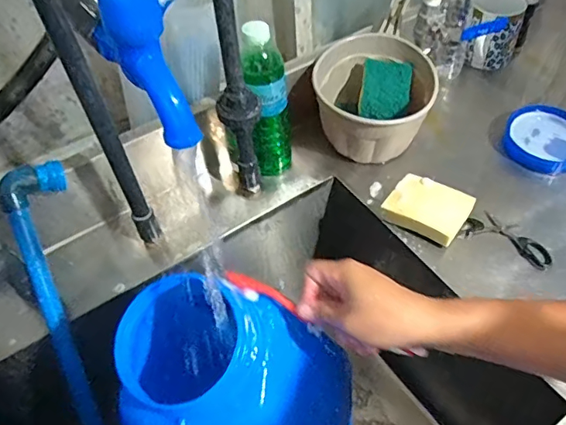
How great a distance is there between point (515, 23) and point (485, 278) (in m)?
0.460

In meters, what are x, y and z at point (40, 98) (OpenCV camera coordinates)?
(-0.314, -0.146, 0.697)

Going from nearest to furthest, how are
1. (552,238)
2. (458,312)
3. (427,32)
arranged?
(458,312) < (552,238) < (427,32)

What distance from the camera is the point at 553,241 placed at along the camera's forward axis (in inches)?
24.17

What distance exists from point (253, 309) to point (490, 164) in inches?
18.44

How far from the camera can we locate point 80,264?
64.7cm

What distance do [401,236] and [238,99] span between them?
265mm

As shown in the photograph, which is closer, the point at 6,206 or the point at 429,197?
the point at 6,206

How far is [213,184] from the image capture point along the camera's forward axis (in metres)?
0.702

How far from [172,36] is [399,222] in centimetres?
35.2

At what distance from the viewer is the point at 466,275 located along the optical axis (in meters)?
0.588

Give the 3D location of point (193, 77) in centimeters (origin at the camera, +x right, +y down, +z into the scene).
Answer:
(-10.8, -16.6, 64.8)

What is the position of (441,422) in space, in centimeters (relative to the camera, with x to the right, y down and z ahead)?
(27.3, 36.0, 78.8)

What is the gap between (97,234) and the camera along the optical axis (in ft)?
2.211

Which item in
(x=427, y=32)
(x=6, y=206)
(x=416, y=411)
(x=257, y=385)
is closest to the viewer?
(x=257, y=385)

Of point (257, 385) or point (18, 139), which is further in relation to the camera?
point (18, 139)

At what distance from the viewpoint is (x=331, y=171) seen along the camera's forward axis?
0.722 metres

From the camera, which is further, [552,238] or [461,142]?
[461,142]

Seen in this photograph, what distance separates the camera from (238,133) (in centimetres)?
60.4

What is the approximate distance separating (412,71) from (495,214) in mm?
240

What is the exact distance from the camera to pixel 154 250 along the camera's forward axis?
66.2 cm

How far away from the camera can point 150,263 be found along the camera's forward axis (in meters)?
0.664

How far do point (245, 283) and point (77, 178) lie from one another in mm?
305
